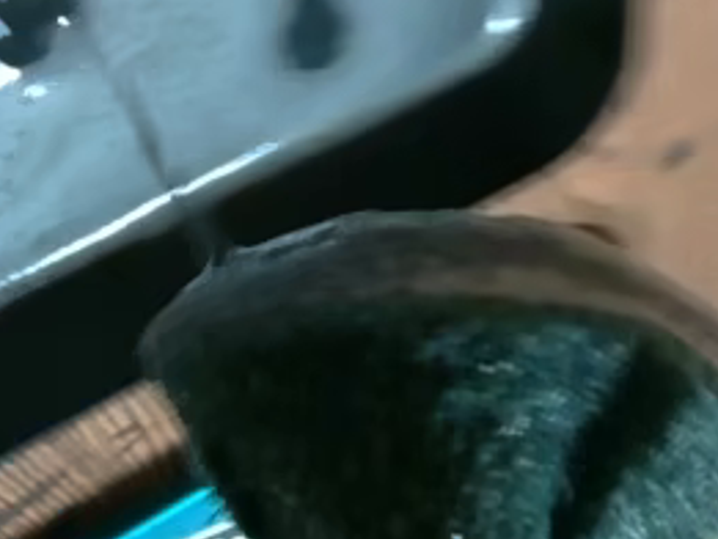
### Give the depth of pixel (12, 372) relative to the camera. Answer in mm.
Looks like 202 millimetres.

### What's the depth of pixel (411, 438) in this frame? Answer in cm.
I'd estimate 7.3 centimetres.

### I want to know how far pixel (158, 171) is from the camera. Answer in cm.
That's 20.6 centimetres.

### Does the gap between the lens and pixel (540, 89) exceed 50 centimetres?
No.

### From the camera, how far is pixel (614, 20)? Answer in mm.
It's roughly 199 millimetres from the lens.

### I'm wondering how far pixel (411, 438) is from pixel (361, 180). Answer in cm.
Around 14.6 centimetres, point to point.

